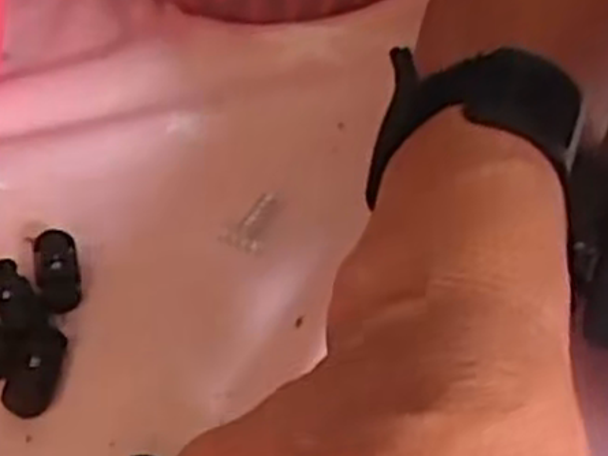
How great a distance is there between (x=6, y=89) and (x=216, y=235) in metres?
0.11

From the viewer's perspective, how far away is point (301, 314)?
0.33 meters

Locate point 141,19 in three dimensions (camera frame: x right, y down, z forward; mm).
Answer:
(-67, -86, 427)

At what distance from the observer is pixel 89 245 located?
343mm

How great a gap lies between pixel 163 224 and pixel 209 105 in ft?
0.20

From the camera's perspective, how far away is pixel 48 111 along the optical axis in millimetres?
387

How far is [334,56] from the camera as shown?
1.359ft

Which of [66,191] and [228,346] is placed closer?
[228,346]

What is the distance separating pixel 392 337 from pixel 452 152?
0.227 ft

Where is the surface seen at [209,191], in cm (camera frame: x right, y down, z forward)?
(-3.3, -1.3, 36.0)

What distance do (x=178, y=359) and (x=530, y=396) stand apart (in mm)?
126

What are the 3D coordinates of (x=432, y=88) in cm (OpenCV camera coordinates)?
(3.7, -4.0, 30.6)

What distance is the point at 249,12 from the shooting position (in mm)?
419

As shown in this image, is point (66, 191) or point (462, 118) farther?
point (66, 191)

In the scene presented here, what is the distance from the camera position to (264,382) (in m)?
0.31

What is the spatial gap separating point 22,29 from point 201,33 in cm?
7.4

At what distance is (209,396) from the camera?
12.05 inches

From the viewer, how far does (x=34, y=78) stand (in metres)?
0.40

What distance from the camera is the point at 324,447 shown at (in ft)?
0.64

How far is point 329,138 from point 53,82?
0.357ft
